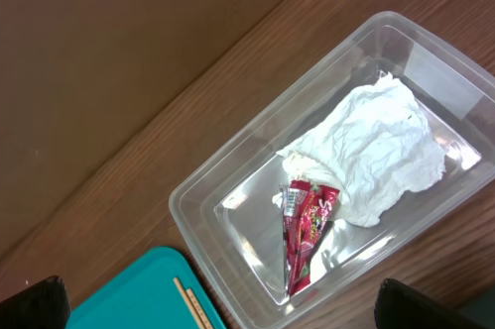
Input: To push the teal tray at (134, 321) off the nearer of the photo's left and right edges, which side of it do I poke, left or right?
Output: right
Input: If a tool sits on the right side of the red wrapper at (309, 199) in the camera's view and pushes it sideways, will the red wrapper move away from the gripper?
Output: no
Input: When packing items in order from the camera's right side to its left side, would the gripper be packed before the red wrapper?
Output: no
